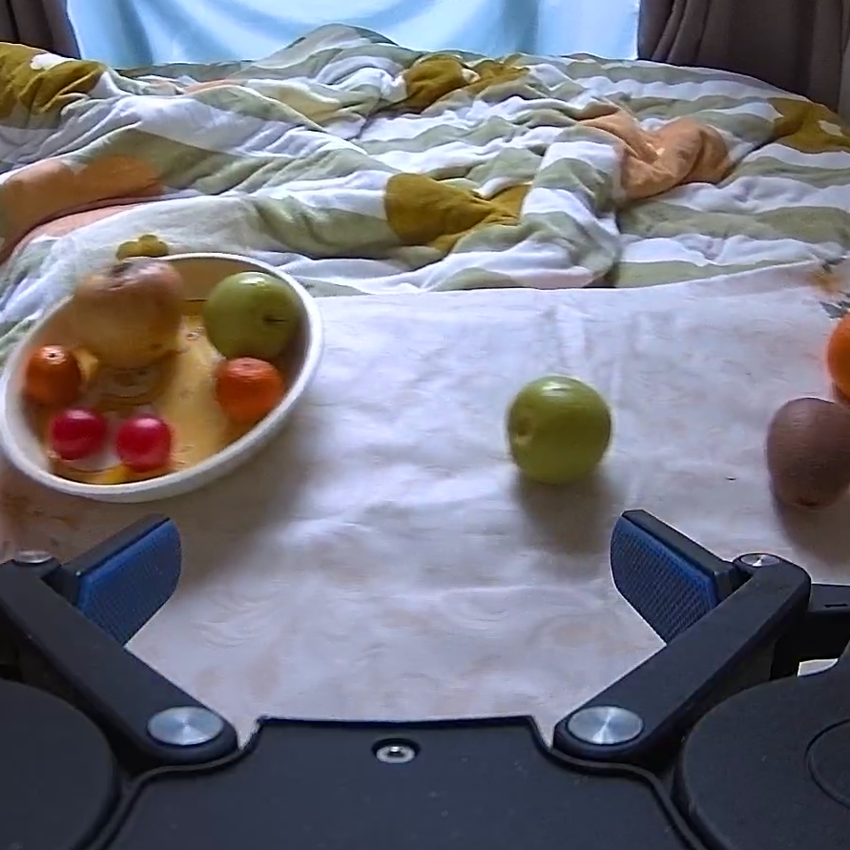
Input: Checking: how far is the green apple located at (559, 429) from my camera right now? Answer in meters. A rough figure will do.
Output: 0.32m
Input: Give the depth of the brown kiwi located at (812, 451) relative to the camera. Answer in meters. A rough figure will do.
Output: 0.30m
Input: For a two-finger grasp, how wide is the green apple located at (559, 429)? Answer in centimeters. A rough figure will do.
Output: 5cm
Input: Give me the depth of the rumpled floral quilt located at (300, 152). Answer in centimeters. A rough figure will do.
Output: 94cm
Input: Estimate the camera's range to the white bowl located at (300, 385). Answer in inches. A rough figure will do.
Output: 14in
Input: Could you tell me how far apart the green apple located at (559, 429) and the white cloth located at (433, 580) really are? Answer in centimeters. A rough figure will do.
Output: 9cm
